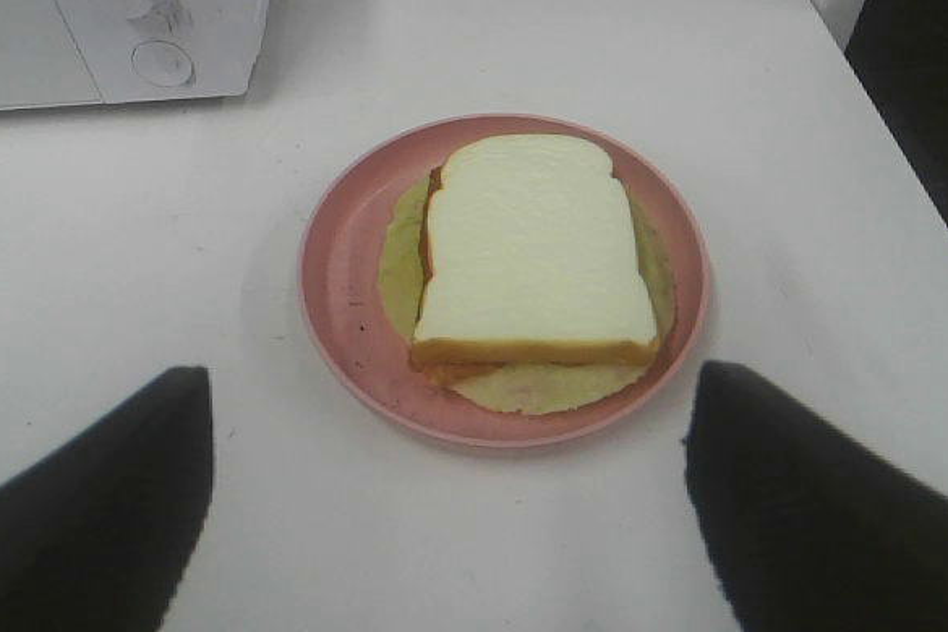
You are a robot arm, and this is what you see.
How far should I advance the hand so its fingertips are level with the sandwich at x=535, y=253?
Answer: 25.5 cm.
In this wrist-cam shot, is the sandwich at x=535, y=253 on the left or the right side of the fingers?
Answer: Right.
